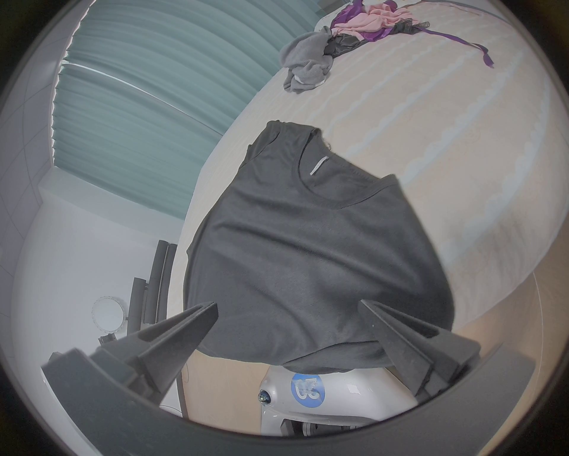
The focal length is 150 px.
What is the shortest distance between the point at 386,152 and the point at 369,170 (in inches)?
1.15

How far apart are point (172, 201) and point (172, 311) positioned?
211.3cm

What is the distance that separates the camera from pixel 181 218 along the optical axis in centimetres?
241.9

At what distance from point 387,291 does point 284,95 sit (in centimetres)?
61.7

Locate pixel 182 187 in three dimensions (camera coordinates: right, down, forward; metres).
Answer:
(-1.454, -0.578, 1.910)

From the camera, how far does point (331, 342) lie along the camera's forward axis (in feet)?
0.37

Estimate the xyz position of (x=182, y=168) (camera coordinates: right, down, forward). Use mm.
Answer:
(-1319, -761, 1678)

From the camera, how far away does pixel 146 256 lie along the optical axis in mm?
1730

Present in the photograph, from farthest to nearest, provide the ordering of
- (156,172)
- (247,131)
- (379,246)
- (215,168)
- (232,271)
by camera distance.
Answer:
1. (156,172)
2. (215,168)
3. (247,131)
4. (232,271)
5. (379,246)

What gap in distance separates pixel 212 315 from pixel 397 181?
18.7 centimetres

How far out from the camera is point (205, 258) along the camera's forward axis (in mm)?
398

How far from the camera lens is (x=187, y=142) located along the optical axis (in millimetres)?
1430

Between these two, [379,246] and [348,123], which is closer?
[379,246]

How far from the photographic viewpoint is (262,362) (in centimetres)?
16.3

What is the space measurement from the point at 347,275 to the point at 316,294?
0.119 ft

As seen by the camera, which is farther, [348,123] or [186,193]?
[186,193]

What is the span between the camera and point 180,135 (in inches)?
52.65

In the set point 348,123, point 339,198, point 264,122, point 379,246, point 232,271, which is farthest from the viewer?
point 264,122

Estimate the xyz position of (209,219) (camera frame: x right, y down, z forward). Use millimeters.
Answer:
(-244, -27, 471)

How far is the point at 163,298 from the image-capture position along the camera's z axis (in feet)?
5.21

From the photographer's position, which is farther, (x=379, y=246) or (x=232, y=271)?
(x=232, y=271)

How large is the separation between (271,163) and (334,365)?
320mm

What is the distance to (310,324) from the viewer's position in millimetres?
132
